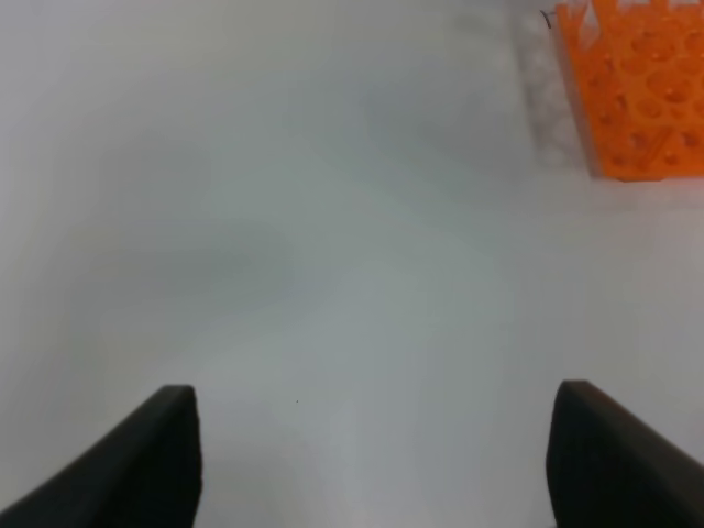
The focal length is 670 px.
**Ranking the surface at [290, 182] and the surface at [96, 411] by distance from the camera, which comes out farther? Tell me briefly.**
The surface at [290, 182].

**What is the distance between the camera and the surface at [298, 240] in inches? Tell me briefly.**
Looks like 15.7 inches.

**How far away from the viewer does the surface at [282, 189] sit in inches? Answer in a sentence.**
That's 16.5 inches.

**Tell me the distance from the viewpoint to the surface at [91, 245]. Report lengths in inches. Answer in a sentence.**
The depth is 15.4 inches.

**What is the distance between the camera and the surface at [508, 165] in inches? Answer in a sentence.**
I'd estimate 17.3 inches.

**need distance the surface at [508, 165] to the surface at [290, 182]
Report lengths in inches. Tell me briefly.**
5.6 inches

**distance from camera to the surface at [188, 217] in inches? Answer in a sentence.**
I'd say 15.9 inches.

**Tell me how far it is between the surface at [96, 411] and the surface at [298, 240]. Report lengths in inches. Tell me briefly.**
Looks like 5.7 inches.

